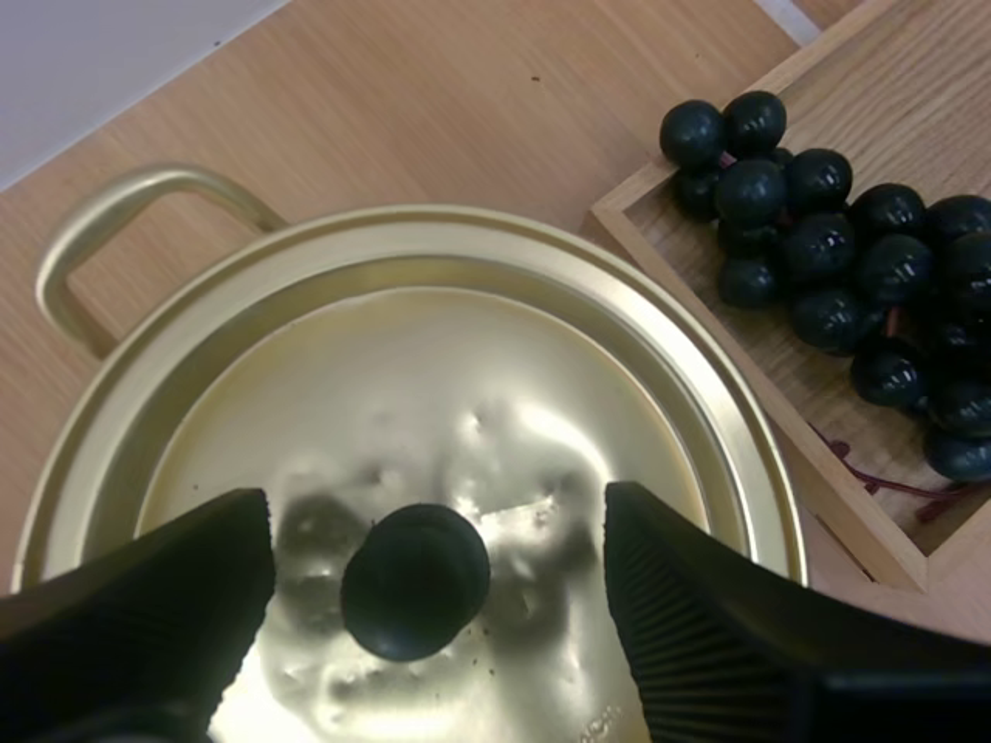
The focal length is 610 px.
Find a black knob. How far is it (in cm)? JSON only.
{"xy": [414, 579], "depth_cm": 10.5}
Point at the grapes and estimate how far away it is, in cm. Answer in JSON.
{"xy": [836, 262], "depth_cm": 17.5}
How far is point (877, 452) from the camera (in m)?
0.205
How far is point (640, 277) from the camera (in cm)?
14.6
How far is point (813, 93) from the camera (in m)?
0.228
